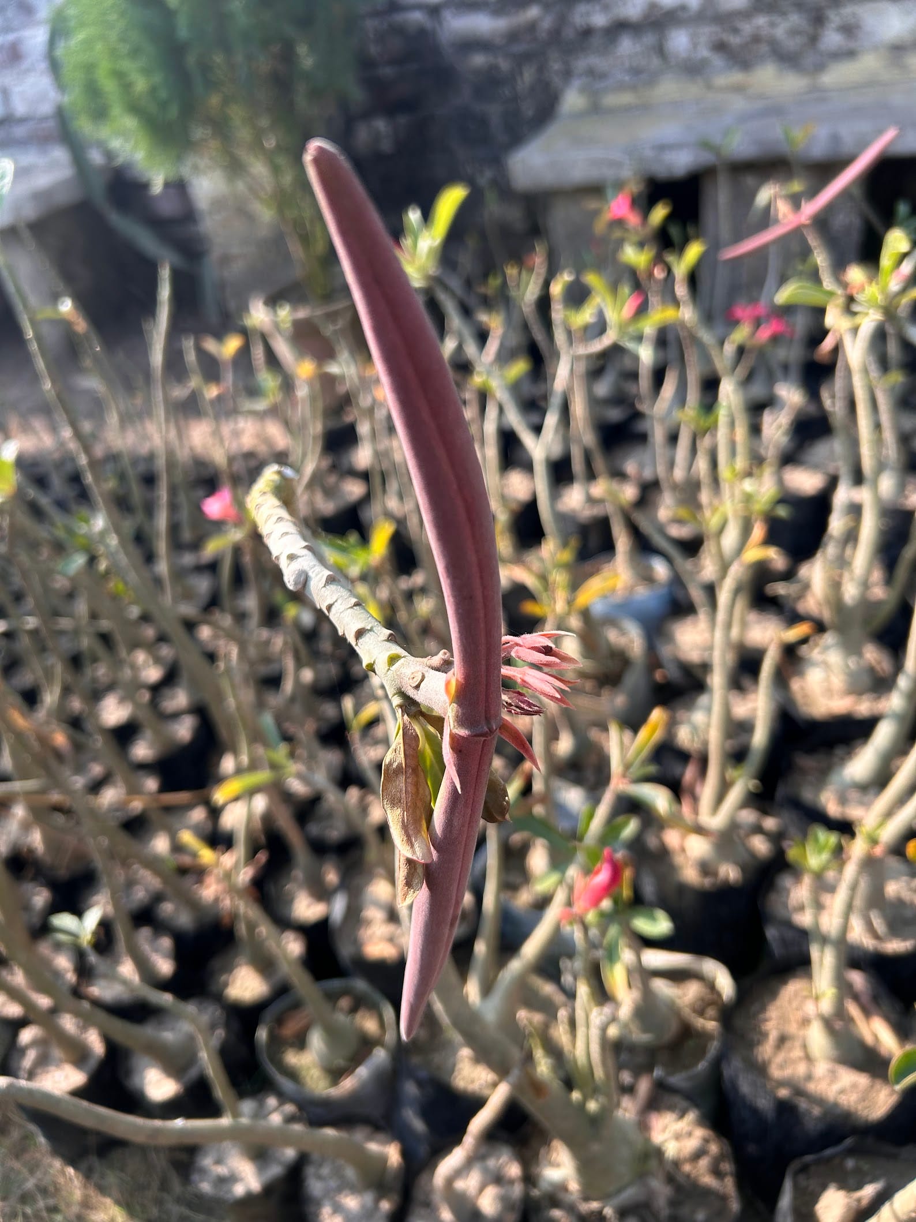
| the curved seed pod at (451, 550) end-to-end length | 7.8 inches |
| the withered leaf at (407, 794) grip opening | 0.5 inches |
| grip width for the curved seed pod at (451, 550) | 0.6 inches |
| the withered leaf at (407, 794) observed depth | 11.8 inches |
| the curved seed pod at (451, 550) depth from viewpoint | 10.5 inches |
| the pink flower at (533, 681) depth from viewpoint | 11.5 inches |
